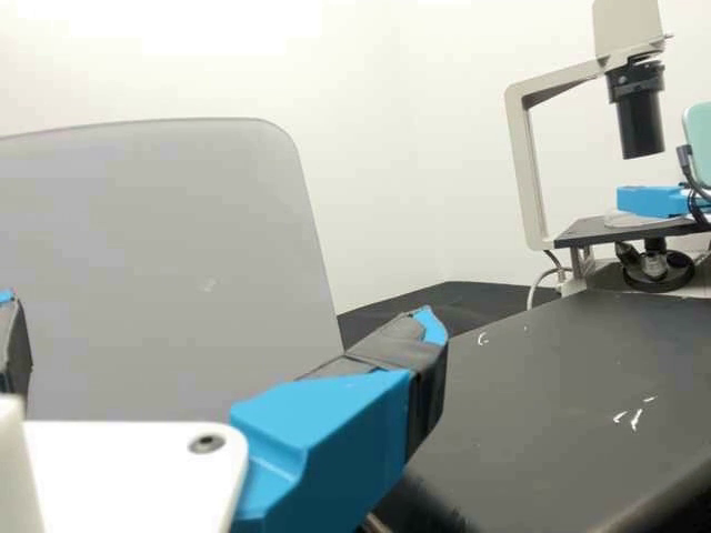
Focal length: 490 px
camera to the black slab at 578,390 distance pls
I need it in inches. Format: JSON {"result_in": 12.0}
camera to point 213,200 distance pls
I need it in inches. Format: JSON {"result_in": 15.8}
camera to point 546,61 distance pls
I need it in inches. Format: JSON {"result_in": 40.1}
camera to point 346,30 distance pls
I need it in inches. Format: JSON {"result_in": 49.4}
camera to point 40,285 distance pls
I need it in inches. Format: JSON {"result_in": 13.3}
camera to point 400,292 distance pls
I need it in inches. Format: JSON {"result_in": 52.9}
